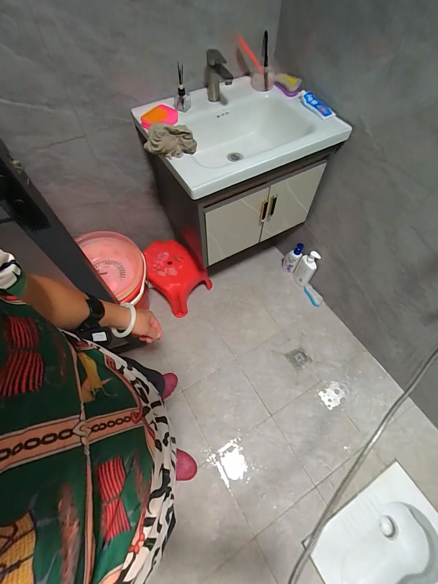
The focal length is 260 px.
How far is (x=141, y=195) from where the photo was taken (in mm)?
1238

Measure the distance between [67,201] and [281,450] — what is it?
4.629 feet

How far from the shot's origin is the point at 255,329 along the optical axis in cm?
140.4

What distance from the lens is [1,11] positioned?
22.11 inches

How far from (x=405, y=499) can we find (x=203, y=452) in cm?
83.3

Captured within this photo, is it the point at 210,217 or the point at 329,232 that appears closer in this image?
the point at 210,217

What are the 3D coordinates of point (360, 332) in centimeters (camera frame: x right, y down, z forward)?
(74.2, 21.4, 135.5)

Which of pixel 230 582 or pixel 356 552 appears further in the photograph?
pixel 356 552

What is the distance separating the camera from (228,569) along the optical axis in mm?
927

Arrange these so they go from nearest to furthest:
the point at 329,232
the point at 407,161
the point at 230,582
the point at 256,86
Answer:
the point at 407,161, the point at 230,582, the point at 256,86, the point at 329,232

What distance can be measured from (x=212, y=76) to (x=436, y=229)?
2.835ft

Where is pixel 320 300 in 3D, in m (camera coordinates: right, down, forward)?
(0.588, 0.051, 1.495)

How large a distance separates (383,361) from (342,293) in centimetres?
39.2

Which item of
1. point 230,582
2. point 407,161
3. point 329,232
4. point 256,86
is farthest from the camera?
point 329,232

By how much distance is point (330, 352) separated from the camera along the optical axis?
4.440 feet

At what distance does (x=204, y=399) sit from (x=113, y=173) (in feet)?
3.583

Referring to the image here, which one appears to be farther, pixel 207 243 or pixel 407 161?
pixel 207 243

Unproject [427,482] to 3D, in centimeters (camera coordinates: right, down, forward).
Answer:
(86.8, 79.3, 107.4)

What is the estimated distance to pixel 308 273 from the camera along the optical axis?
57.65 inches

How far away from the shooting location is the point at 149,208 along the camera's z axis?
131.5 centimetres

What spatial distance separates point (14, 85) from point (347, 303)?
4.965ft

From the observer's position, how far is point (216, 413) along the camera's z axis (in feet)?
3.942

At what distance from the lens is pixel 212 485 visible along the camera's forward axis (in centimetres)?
106.9
